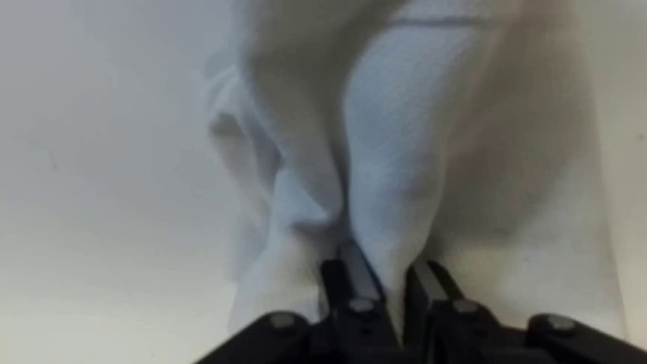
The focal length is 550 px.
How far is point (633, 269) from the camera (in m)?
0.183
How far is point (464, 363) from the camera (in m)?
0.114
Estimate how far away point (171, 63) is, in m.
0.171
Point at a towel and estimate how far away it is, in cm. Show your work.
Pixel: (357, 134)
Opposite edges: (211, 139), (578, 138)
Size in pixels = √((578 - 211)² + (139 - 138)²) = 367 px
Physical size ≈ 11.0 cm
Distance from the camera = focal length · physical size / size in pixels = 550 · 11.0 / 367 = 16.5 cm
